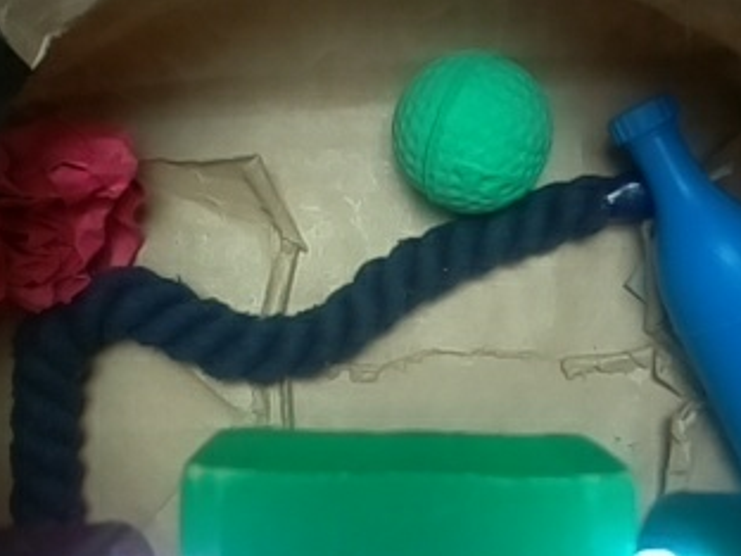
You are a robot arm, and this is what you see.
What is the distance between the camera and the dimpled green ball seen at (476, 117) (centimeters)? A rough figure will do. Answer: 19
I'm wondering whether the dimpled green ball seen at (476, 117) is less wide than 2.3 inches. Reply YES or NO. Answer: YES
